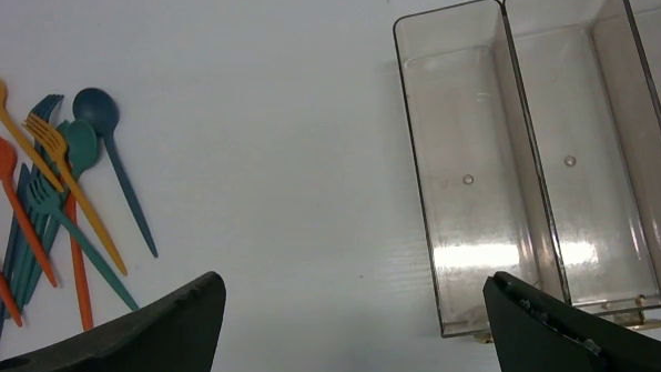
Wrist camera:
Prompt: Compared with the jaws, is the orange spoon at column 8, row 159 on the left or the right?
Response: Left.

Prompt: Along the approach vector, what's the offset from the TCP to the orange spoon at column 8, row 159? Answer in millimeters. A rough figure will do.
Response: 237 mm.

